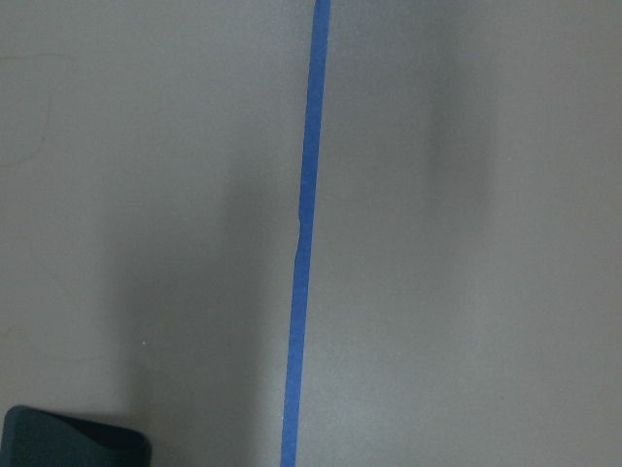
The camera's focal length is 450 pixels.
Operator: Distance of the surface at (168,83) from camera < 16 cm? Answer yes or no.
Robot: No
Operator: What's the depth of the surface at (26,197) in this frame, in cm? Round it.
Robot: 29 cm
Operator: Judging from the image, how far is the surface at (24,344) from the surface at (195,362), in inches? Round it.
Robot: 5 in
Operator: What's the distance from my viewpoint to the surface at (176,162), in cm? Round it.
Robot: 29 cm
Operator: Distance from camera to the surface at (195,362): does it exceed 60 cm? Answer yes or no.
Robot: No
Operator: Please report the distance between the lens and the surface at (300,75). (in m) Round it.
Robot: 0.28 m
